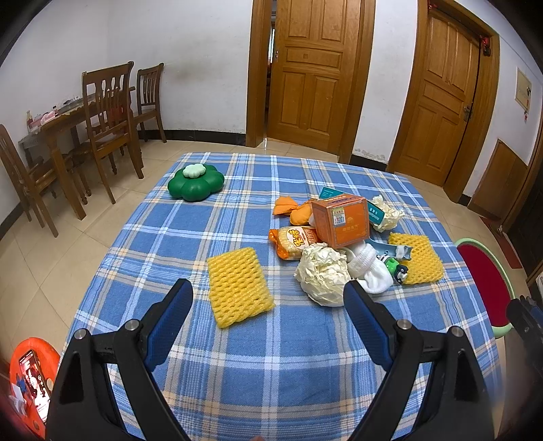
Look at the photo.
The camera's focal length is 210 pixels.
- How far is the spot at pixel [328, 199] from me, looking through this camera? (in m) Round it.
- About 0.21 meters.
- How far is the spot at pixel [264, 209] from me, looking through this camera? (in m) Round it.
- About 0.31 meters.
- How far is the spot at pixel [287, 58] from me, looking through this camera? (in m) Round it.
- About 1.51 meters.
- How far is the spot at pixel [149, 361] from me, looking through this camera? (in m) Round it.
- About 0.05 meters.
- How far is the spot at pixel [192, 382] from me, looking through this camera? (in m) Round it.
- About 0.13 meters.
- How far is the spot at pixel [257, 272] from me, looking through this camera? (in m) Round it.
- About 0.21 meters.
